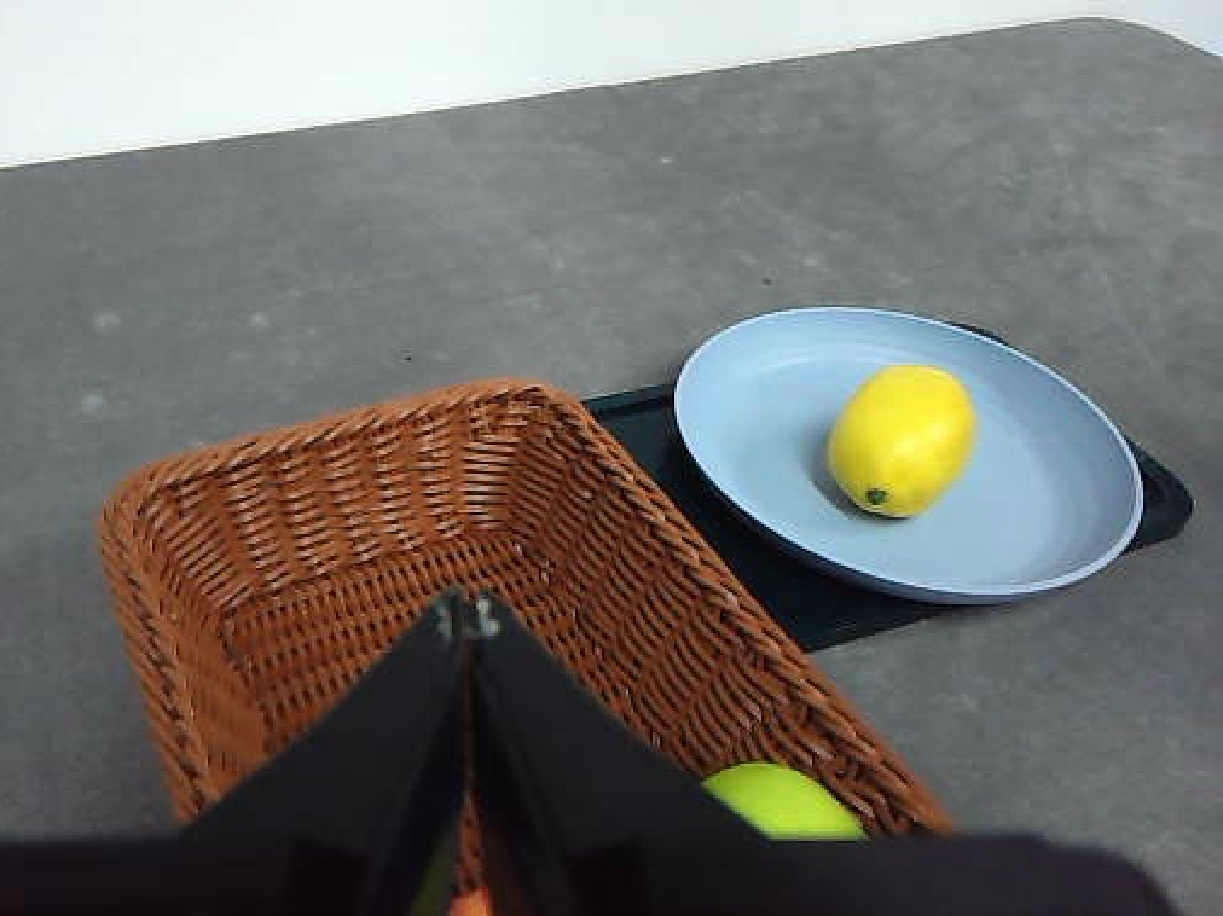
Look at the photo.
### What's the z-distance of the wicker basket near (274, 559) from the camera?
17.2 in, roughly.

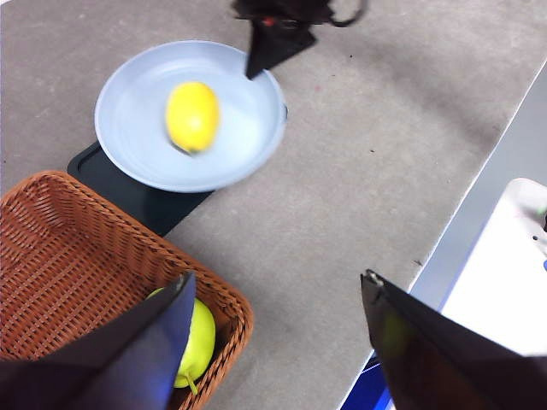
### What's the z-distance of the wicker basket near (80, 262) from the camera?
16.7 in, roughly.

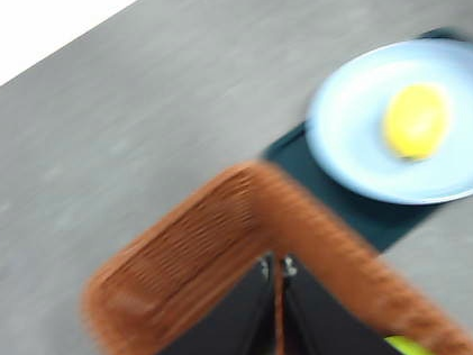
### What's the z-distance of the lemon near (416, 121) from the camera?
18.6 in, roughly.

